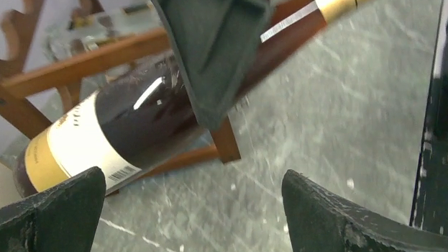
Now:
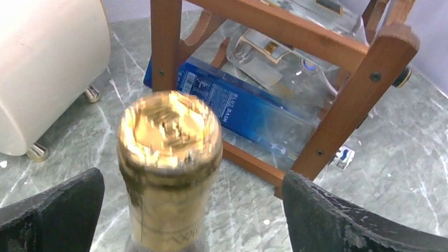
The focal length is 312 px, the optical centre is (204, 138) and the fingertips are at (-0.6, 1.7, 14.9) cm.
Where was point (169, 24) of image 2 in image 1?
[32, 120]
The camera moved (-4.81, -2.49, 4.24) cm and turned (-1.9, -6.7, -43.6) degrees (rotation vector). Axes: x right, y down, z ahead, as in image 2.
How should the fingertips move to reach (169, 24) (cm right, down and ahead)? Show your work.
In image 1: (32, 120)
Lens distortion: small
Corrected for the turn = (32, 120) rotated by (1.9, 6.7, 43.6) degrees = (132, 15)
Parallax in x = 132 − 169 = -37 px
Pixels from centre = 132 − 204 = -72 px
Depth = (focal length × move right − pixels from centre × move ahead) / parallax = (312 × (-4.81) − (-72) × 4.24) / (-37) = (-1500.72 − (-305.28)) / (-37) = -1195.44 / (-37) = 32.3 cm
Right of the camera = (x − centre x) × depth / focal length = (169 − 204) × 32.3 / 312 = -3.6 cm
Down from the camera = (y − centre y) × depth / focal length = (24 − 138) × 32.3 / 312 = -11.8 cm
From the fingertips = (right, down, depth) − fingertips = (-3.6, -11.8, 32.3) − (-0.6, 1.7, 14.9) = (-3.0, -13.5, 17.4) cm
Between the fingers? no
